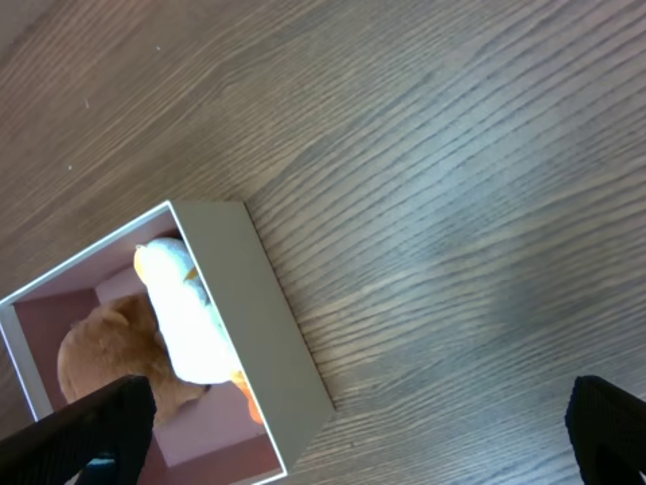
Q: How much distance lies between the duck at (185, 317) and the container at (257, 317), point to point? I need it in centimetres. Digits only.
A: 5.4
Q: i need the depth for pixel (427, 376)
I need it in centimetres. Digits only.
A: 32.9
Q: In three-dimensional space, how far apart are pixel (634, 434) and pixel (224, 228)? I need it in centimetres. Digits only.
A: 29.9
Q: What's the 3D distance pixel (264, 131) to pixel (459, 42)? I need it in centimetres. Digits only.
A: 16.6
